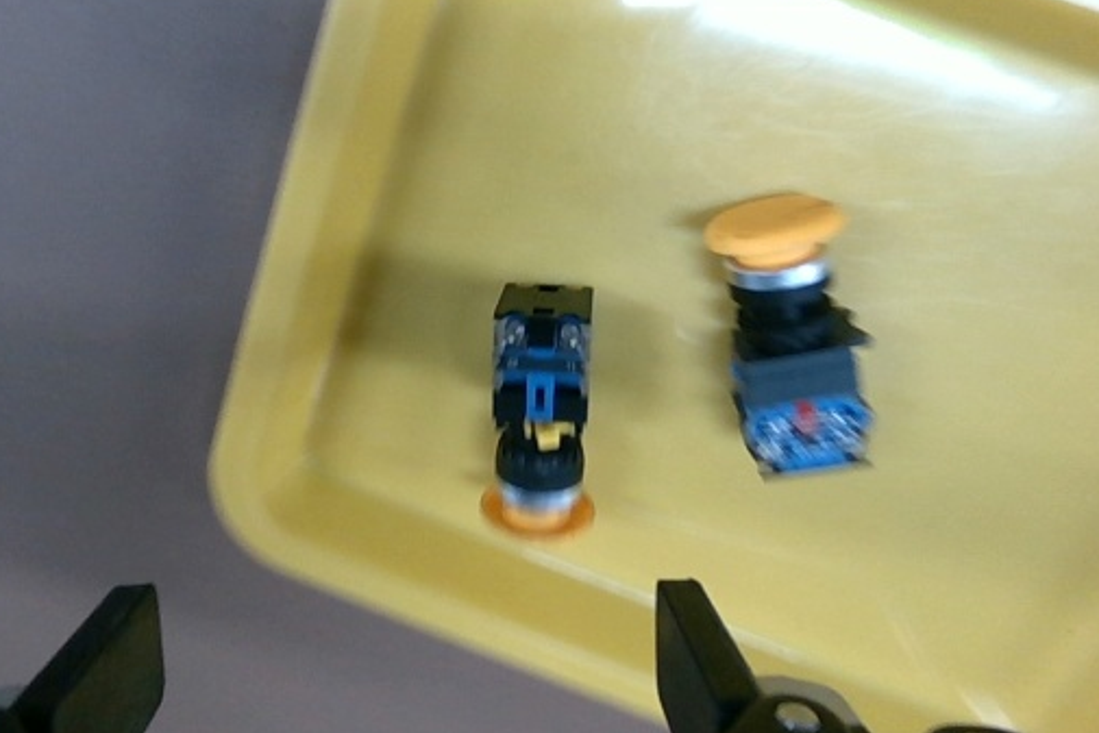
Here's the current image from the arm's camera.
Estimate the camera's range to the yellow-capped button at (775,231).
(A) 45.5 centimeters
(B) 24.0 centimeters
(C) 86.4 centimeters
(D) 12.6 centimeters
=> (B) 24.0 centimeters
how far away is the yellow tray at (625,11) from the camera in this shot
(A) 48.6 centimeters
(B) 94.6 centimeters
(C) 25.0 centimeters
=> (C) 25.0 centimeters
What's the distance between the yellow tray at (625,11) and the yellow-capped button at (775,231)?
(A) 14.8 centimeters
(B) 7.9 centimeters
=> (B) 7.9 centimeters
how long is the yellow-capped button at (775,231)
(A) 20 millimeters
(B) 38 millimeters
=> (B) 38 millimeters
